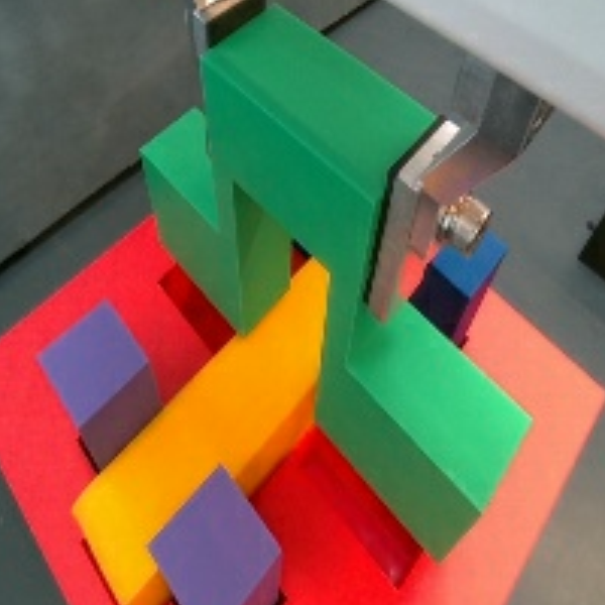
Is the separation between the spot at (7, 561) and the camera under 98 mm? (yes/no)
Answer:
No
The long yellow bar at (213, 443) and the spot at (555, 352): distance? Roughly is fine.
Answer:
I get 180 mm.
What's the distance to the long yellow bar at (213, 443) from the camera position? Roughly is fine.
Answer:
The long yellow bar at (213, 443) sits about 185 mm away.
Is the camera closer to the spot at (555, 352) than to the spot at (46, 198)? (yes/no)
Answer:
Yes
